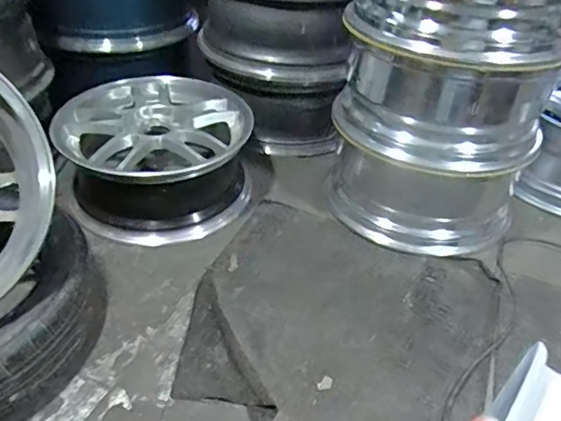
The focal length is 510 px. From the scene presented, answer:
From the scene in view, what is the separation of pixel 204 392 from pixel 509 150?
0.786 meters

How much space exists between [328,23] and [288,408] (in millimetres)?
947

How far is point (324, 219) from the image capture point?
1.263m

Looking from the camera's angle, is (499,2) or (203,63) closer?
(499,2)

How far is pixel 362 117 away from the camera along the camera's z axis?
46.35 inches

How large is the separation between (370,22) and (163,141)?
1.708 ft

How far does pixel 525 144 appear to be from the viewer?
1088 millimetres

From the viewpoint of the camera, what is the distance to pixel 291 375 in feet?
2.944

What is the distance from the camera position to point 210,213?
120.2 centimetres

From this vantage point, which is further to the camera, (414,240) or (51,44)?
(51,44)

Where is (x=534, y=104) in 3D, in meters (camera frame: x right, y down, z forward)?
(0.512, -0.213, 1.030)

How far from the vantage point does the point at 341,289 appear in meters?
1.056

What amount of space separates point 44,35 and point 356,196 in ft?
2.994

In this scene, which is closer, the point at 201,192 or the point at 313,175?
the point at 201,192

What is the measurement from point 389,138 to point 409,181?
0.116 meters

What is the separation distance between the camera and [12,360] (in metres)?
0.753

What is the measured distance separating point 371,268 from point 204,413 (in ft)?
1.554

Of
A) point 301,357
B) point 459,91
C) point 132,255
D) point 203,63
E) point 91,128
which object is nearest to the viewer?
point 301,357

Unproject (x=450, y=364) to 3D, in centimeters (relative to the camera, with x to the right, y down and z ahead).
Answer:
(30.6, 27.8, 92.1)

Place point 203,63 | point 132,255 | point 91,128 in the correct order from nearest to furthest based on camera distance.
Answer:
1. point 132,255
2. point 91,128
3. point 203,63

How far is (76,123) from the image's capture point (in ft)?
4.008

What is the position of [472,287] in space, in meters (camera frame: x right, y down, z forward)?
(0.401, 0.161, 1.067)

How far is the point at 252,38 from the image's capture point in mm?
1455
